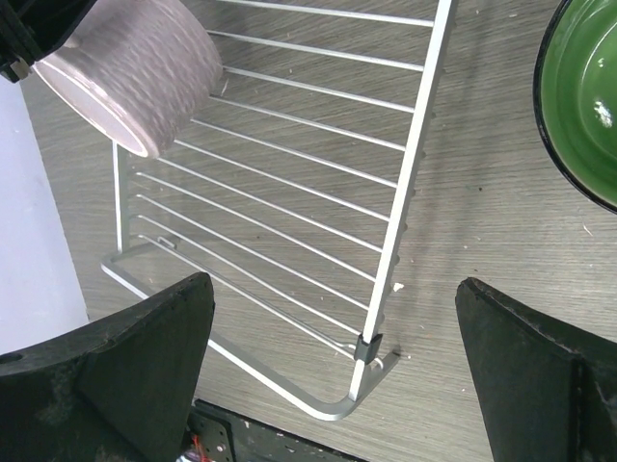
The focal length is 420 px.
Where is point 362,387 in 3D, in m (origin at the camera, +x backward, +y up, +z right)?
(-0.296, -0.113, 0.039)

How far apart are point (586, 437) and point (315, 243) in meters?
0.314

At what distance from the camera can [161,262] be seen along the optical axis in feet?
1.782

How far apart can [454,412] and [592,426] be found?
11.72 inches

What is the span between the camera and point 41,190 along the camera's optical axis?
2.315ft

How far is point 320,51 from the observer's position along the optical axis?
31.4 centimetres

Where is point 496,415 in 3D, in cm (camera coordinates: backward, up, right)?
(-10.9, -5.1, 5.2)

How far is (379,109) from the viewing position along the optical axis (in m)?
0.307

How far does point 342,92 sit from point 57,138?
507 millimetres

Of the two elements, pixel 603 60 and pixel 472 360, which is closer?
pixel 472 360

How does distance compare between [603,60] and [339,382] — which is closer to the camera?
[603,60]

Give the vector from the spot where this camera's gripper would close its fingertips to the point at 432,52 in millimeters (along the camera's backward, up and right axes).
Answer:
(-58, 110, 54)

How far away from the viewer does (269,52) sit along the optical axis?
355 mm

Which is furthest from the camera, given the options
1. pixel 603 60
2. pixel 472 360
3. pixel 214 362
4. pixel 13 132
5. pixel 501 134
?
pixel 13 132

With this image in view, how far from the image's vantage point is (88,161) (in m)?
0.589

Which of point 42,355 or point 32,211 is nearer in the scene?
point 42,355

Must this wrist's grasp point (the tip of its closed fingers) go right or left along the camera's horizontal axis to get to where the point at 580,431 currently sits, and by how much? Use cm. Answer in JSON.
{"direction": "right", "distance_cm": 4.0}

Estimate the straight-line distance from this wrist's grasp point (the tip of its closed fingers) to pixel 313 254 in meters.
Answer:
0.234

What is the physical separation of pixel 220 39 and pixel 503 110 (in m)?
0.261

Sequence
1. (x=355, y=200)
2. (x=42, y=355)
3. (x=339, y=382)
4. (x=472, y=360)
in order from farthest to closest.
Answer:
1. (x=339, y=382)
2. (x=355, y=200)
3. (x=472, y=360)
4. (x=42, y=355)

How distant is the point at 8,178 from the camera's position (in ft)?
2.327

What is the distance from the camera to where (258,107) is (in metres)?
0.374

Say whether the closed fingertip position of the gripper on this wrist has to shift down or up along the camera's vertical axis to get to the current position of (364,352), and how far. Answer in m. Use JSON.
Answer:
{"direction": "down", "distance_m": 0.063}

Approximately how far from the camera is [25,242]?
2.395ft

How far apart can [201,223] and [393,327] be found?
0.803 feet

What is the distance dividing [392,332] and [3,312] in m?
0.670

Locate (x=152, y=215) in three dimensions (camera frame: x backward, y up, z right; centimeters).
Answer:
(-52.7, 1.9, -18.9)
